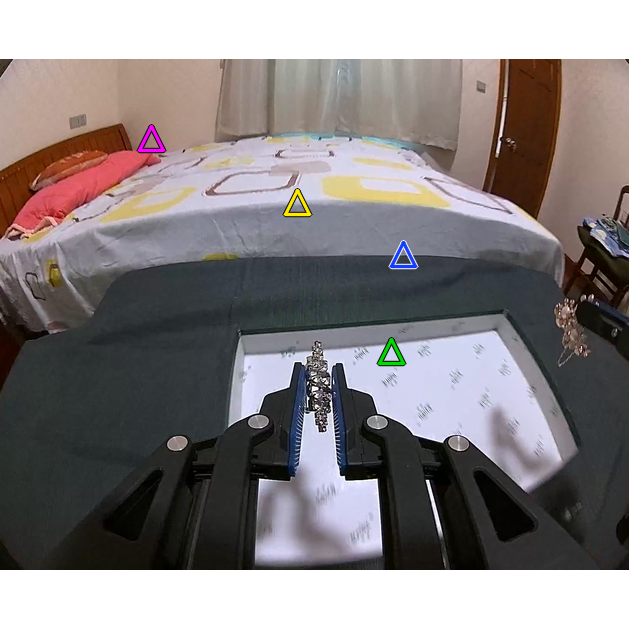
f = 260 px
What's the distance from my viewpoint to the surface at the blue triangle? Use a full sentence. The camera sees the surface at the blue triangle at a depth of 46.5 cm.
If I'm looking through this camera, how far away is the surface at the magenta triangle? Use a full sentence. The camera's distance to the surface at the magenta triangle comes out to 137.4 cm.
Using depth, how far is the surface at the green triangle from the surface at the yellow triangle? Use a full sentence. distance from the surface at the green triangle to the surface at the yellow triangle is roughly 30.6 cm
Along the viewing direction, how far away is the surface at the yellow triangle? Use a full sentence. The image puts the surface at the yellow triangle at a depth of 43.6 cm.
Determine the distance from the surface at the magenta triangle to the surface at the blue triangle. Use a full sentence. The straight-line distance between the surface at the magenta triangle and the surface at the blue triangle is 207.1 cm.
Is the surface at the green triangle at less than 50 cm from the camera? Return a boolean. true
